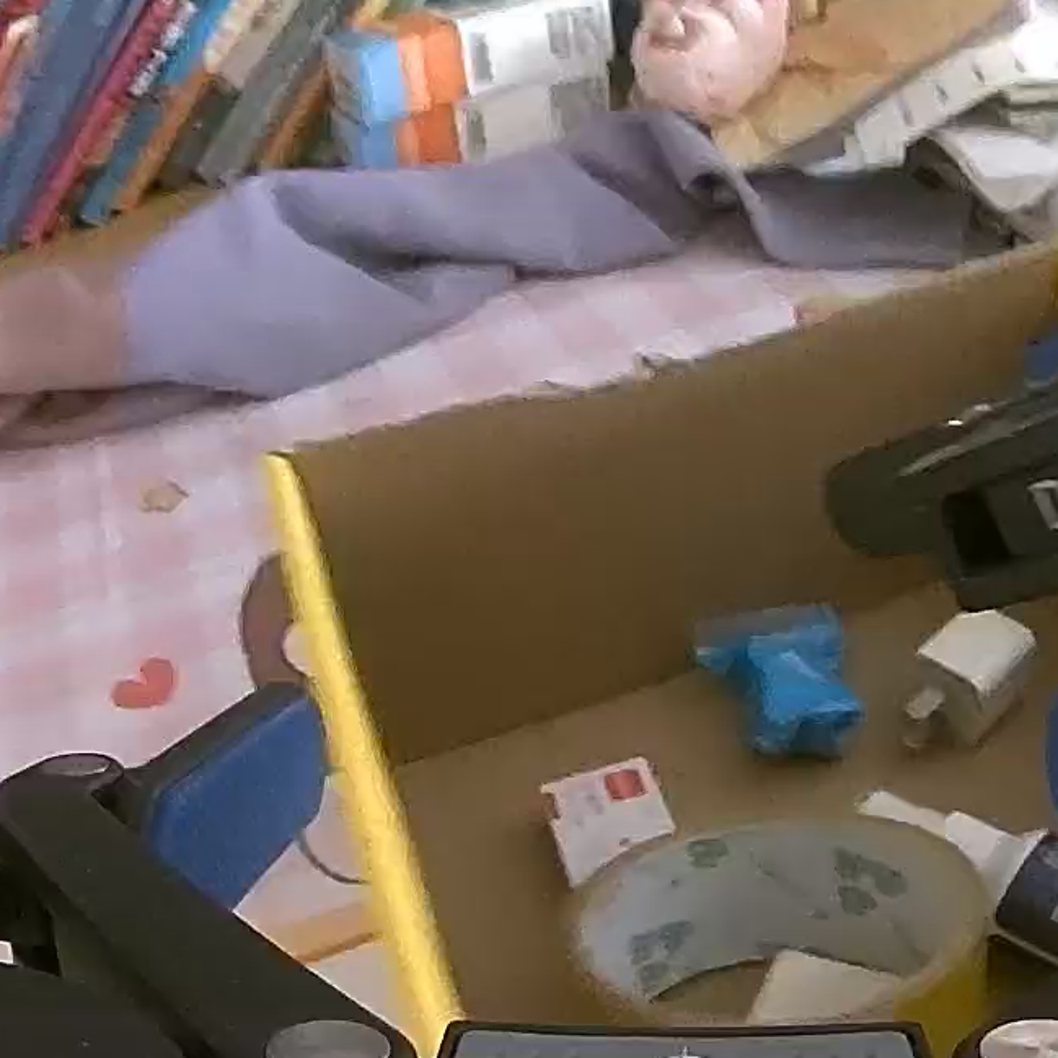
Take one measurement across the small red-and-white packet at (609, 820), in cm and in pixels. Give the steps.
Actual span ≈ 3.1 cm
Edge pixels: (555, 839), (665, 802)
Span in pixels = √((665 - 555)² + (839 - 802)²) = 116 px
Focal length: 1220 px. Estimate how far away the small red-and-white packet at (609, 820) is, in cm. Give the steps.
Distance = focal length · actual span / span in pixels = 1220 · 3.1 / 116 = 32.6 cm
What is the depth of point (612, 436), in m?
0.32
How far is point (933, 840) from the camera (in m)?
0.27
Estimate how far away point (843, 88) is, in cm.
63.3
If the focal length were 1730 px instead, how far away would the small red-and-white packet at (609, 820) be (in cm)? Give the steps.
Distance = focal length · actual span / span in pixels = 1730 · 3.1 / 116 = 46.2 cm
